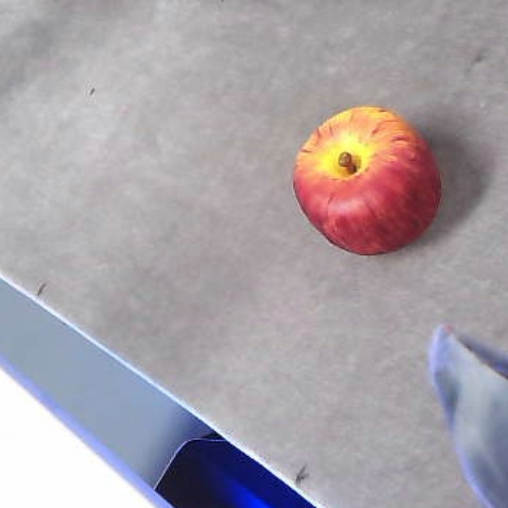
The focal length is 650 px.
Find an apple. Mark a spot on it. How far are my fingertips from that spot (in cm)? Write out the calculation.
Where the fingertips would meet: at (211, 344), depth ≈ 13.4 cm
Apple: at (366, 173), depth ≈ 31.2 cm
Forward = object depth - fingertip depth = 31.2 - 13.4 = 17.8 cm
Right of the fingertips ≈ 7.4 cm
Down from the fingertips ≈ -4.7 cm
Total distance = sqrt(forward^2 + right^2 + down^2) = sqrt(17.8^2 + 7.4^2 + (-4.7)^2) = 19.8 cm
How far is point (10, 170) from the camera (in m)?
0.514
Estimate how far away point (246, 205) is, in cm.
40.9
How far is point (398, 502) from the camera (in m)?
0.311
